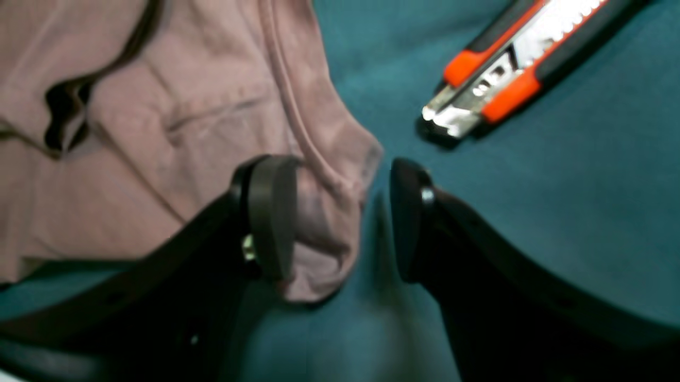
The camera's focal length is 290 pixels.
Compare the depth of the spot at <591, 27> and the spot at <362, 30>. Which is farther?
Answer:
spot at <362, 30>
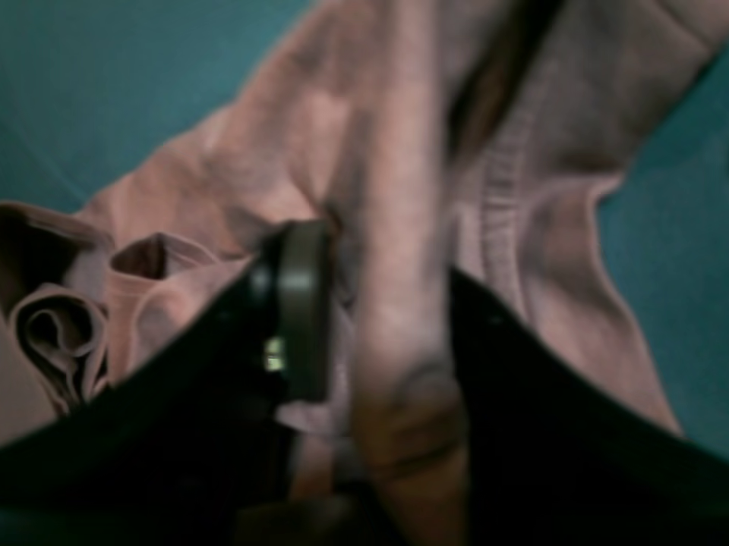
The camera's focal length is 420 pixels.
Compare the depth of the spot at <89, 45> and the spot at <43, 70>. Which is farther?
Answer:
spot at <43, 70>
